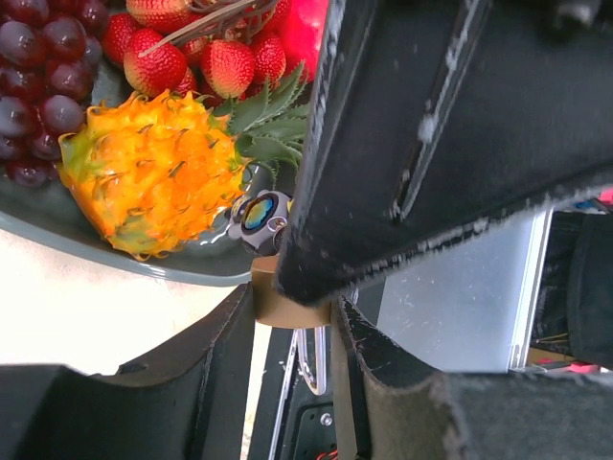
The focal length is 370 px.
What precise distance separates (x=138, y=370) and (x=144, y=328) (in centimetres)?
26.6

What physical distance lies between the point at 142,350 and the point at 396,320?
313 mm

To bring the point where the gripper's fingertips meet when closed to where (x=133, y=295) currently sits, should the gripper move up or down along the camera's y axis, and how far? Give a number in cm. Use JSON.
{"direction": "down", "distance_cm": 2.6}

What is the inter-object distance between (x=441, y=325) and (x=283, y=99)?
0.425 meters

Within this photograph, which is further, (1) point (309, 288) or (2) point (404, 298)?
(2) point (404, 298)

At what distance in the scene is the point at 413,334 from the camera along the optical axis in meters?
0.519

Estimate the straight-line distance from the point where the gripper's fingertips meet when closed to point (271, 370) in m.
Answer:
0.275

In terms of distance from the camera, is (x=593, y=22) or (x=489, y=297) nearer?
(x=593, y=22)

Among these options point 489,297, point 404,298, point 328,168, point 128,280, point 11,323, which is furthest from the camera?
point 489,297

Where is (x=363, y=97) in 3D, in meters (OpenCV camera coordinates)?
(0.011, -0.029, 0.079)

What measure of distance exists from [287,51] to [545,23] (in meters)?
0.260

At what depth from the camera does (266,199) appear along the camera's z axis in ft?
0.492

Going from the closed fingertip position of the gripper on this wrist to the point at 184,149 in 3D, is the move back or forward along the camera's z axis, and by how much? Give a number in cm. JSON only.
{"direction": "forward", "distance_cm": 6.6}

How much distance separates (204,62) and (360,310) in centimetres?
31.7

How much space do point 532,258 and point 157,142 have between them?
0.708m

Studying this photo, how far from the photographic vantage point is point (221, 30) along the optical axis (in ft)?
0.808

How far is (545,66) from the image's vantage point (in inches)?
2.61

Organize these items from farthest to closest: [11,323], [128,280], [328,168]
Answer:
1. [128,280]
2. [11,323]
3. [328,168]

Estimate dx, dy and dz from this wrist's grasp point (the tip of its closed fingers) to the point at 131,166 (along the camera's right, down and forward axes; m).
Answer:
(-0.090, -0.061, 0.053)

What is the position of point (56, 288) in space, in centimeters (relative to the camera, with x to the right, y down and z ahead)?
(-18.5, 4.0, 26.7)

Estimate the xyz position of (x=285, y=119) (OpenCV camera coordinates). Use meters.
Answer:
(-0.020, -0.085, 0.278)

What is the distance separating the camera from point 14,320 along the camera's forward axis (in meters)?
0.254

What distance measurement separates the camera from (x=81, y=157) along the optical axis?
0.203 metres

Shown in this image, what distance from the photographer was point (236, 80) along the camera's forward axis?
255 millimetres

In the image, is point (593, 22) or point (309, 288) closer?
point (593, 22)

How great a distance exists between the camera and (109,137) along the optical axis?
202mm

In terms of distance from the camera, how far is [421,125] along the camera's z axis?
7.5cm
